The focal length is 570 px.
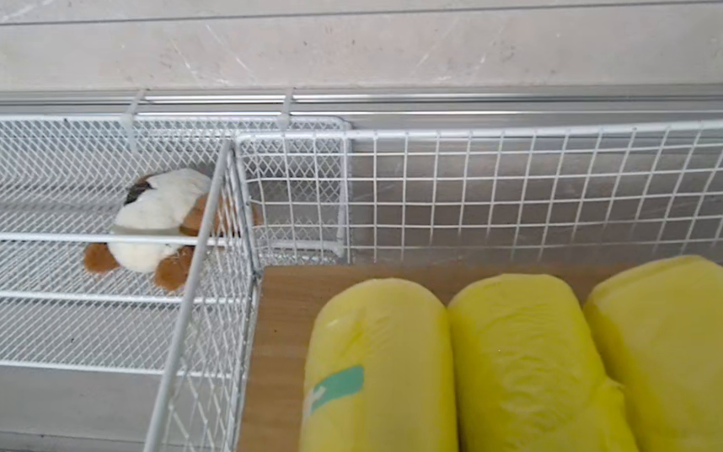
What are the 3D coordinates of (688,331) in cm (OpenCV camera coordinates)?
(10.3, 3.1, 19.3)

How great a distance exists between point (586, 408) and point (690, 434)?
0.028m

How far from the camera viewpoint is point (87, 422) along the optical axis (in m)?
0.625

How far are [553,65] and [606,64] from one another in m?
0.032

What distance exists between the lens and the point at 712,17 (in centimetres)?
34.5

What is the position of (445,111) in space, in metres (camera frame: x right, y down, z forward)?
(0.052, -0.069, 0.367)

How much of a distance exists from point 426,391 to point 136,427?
55.1cm

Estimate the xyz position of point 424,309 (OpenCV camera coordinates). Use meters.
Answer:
(0.020, 0.026, 0.199)

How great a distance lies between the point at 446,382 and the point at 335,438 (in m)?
0.041

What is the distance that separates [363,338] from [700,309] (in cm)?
11.0

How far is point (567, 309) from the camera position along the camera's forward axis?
202mm

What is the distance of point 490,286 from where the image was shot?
0.694ft

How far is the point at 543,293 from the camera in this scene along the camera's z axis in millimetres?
205

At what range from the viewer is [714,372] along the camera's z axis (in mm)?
181

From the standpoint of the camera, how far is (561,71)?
1.208ft

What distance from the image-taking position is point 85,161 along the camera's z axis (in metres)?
0.384

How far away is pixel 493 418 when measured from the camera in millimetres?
175

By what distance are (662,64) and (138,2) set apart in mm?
330
